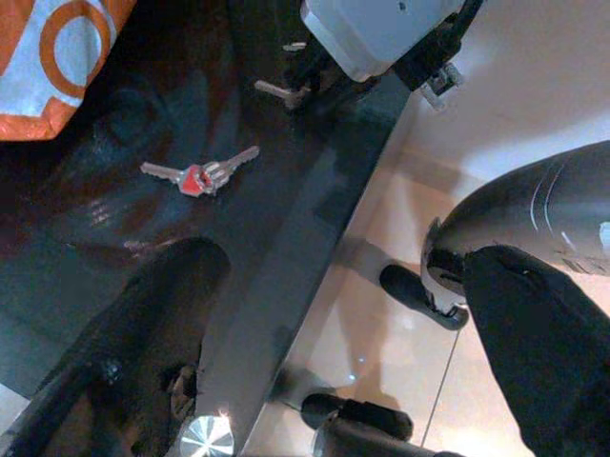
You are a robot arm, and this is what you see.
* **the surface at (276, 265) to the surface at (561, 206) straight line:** 7.4 inches
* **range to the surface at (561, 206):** 9.8 inches
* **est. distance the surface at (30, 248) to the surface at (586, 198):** 13.5 inches
